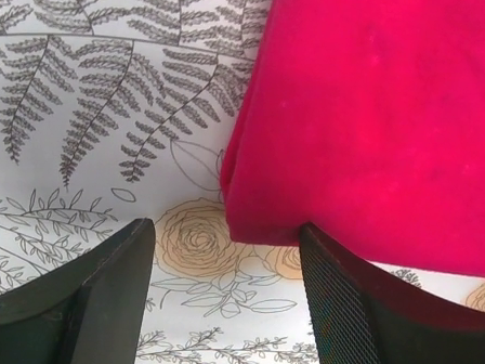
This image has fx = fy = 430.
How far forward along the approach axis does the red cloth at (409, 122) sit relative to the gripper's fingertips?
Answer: 2.3 centimetres in the pointing direction.
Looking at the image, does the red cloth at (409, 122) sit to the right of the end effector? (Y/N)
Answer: Y.
